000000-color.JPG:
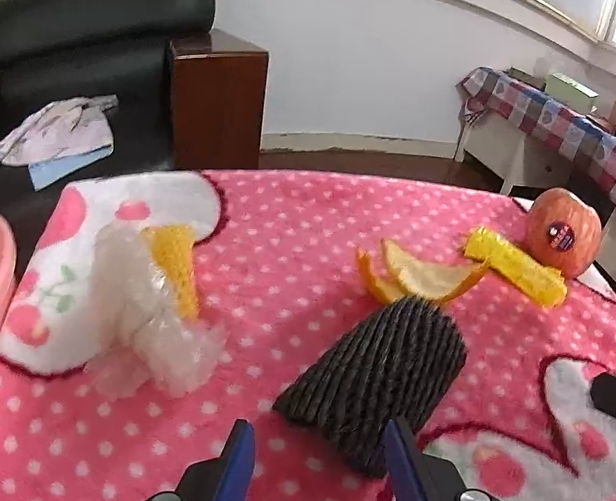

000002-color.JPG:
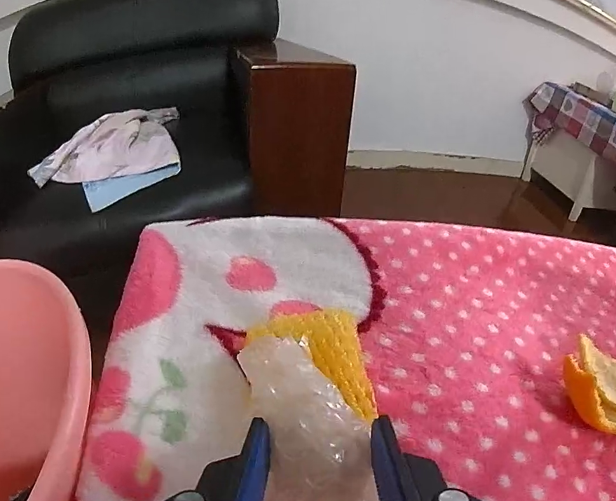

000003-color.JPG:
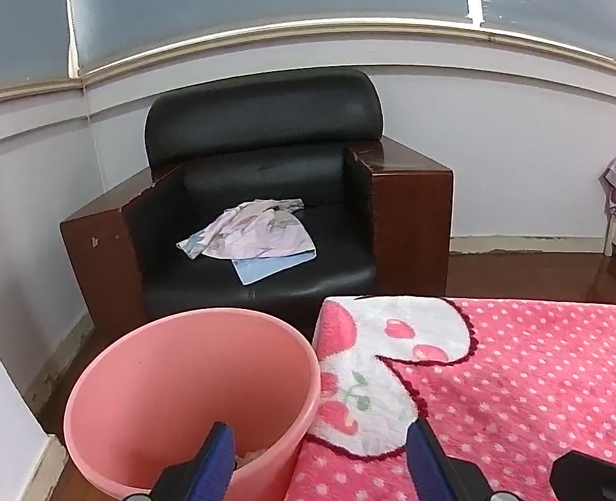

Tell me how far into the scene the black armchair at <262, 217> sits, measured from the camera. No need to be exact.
Measured from the camera, the black armchair at <262, 217> is 1036mm away.

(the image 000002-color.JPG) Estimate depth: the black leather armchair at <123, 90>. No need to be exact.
The range from the camera to the black leather armchair at <123, 90> is 924mm.

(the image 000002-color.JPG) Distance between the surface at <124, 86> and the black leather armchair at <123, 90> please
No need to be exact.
A straight line from the surface at <124, 86> to the black leather armchair at <123, 90> would be 12mm long.

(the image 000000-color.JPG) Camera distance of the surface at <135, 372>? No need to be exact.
From the lens, the surface at <135, 372> is about 179mm away.

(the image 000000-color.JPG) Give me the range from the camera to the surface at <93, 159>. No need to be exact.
The estimated depth of the surface at <93, 159> from the camera is 693mm.

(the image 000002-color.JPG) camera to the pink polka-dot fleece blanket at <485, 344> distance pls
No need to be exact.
The pink polka-dot fleece blanket at <485, 344> sits 202mm from the camera.

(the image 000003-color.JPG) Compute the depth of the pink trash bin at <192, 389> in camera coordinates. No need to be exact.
From the lens, the pink trash bin at <192, 389> is about 391mm away.

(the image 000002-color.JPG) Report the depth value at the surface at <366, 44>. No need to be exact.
From the lens, the surface at <366, 44> is about 1281mm away.

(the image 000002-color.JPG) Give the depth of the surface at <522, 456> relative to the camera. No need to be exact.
The distance from the camera to the surface at <522, 456> comes out to 146mm.

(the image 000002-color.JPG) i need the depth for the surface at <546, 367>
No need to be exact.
The distance between the lens and the surface at <546, 367> is 190mm.

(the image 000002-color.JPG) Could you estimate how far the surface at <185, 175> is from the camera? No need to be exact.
The surface at <185, 175> has a depth from the camera of 684mm.

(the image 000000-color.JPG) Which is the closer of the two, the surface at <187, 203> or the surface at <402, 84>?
Of the surface at <187, 203> and the surface at <402, 84>, the one in front from the camera's view is the surface at <187, 203>.

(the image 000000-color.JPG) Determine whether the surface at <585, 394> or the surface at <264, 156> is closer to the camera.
Out of the surface at <585, 394> and the surface at <264, 156>, closest to the camera is the surface at <585, 394>.

